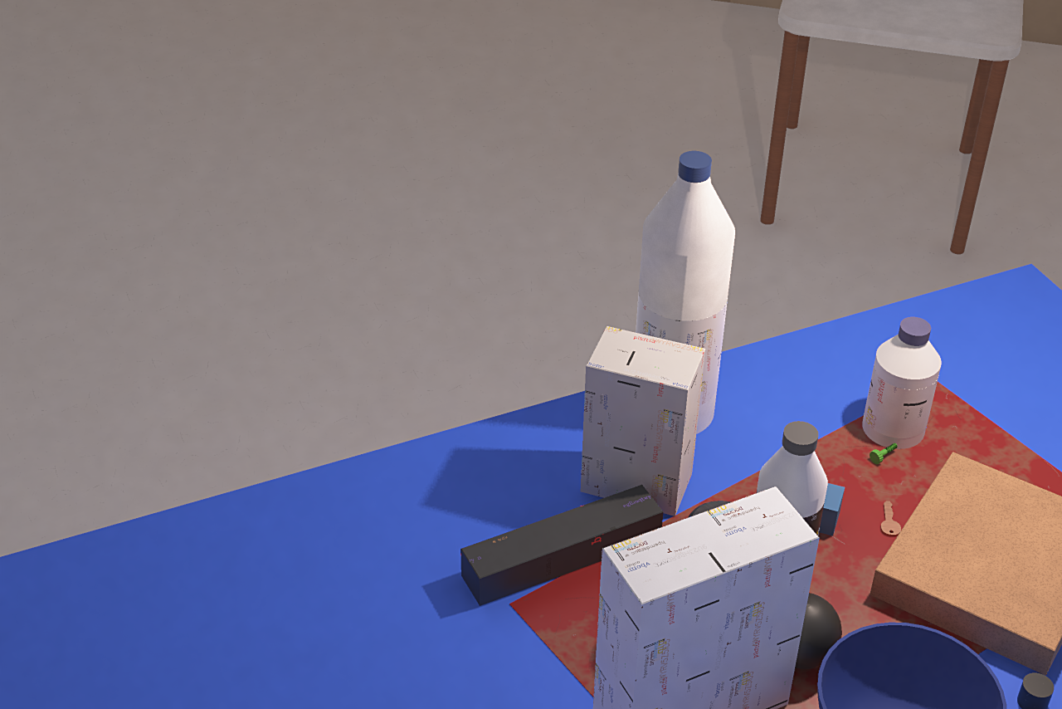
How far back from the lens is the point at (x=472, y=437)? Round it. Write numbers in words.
One hundred fifty-nine centimetres.
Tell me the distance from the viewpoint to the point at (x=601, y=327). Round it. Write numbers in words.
Two hundred eighty-seven centimetres.
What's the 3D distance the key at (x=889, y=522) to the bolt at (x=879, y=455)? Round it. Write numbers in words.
Eight centimetres.
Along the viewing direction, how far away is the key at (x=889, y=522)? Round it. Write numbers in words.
One hundred fifty centimetres.
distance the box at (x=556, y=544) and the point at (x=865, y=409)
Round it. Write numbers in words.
Thirty-eight centimetres.
